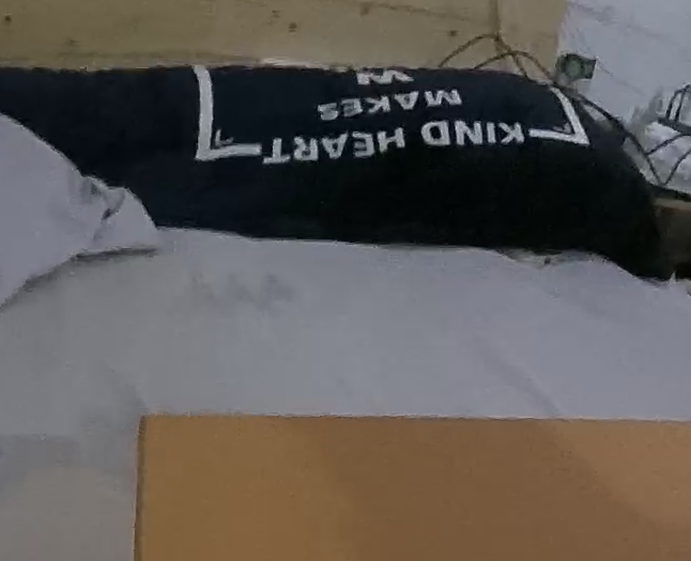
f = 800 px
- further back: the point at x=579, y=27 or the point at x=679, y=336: the point at x=579, y=27
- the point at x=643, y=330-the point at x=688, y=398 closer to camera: the point at x=688, y=398
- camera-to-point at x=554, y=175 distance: 33.1 inches
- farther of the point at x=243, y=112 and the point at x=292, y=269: the point at x=243, y=112
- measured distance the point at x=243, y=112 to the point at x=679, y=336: 19.6 inches
